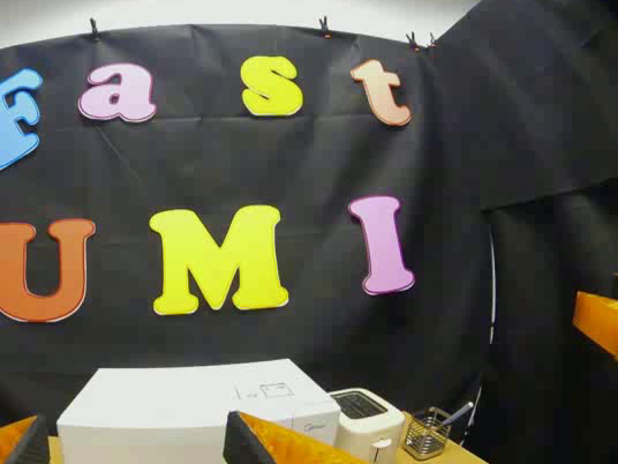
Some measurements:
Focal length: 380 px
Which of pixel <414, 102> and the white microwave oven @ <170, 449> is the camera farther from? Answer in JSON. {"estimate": "pixel <414, 102>"}
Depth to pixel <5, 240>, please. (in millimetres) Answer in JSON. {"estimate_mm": 652}
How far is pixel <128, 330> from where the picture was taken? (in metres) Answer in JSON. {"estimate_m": 0.746}
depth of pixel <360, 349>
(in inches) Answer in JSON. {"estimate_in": 36.9}
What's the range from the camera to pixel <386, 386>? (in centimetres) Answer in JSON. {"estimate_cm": 94.8}
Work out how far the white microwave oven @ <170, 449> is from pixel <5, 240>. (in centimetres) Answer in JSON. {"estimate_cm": 69.9}
